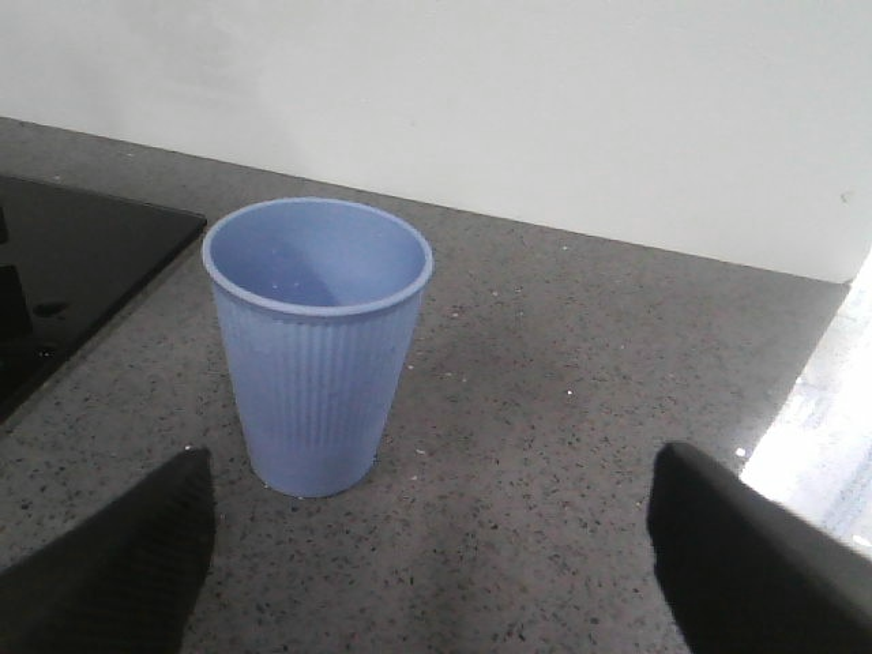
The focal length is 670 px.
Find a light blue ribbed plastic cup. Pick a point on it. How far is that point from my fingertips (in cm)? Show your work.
Where the fingertips would meet: at (444, 494), depth ≈ 11.7 cm
Light blue ribbed plastic cup: at (319, 279), depth ≈ 27.7 cm
Forward = object depth − fingertip depth = 27.7 − 11.7 = 16.0 cm
Right of the fingertips ≈ -5.1 cm
Down from the fingertips ≈ -4.5 cm
Total distance = √(forward² + right² + down²) = √(16.0² + (-5.1)² + (-4.5)²) = 17.4 cm
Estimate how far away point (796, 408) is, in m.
0.381
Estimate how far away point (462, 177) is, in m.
0.524
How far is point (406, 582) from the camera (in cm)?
26.0
